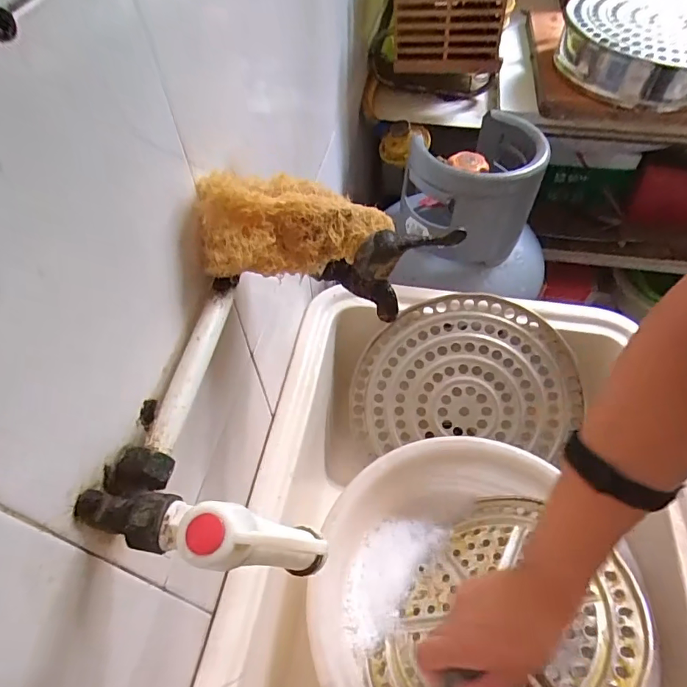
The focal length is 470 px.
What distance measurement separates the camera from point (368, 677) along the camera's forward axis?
1.655 ft

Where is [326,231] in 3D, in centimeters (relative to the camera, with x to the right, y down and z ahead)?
(-1.2, -7.8, 32.6)

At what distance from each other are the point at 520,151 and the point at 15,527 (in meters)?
0.771

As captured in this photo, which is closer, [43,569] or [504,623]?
[43,569]

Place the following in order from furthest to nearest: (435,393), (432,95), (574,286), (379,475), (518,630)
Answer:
(574,286) > (432,95) > (435,393) > (379,475) > (518,630)

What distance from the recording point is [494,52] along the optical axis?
0.759m

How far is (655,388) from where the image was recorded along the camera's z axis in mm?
355

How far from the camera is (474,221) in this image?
2.190 feet

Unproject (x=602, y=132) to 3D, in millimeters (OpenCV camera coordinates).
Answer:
(435, -355, 790)

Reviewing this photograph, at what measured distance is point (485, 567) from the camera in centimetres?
53.9

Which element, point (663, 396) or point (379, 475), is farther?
point (379, 475)

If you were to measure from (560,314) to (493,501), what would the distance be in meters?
0.258

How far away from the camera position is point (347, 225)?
0.336 metres

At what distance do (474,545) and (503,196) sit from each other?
448 millimetres

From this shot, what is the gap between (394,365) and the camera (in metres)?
0.644

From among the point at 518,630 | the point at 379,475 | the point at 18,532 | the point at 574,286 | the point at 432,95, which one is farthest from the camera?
the point at 574,286

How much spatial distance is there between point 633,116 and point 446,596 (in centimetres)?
77.4

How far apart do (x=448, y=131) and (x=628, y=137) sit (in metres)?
0.300

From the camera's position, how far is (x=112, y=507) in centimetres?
22.8

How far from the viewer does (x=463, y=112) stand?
0.856 metres

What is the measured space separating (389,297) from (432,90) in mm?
692

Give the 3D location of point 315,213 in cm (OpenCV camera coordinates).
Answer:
(-1.9, -8.8, 32.0)
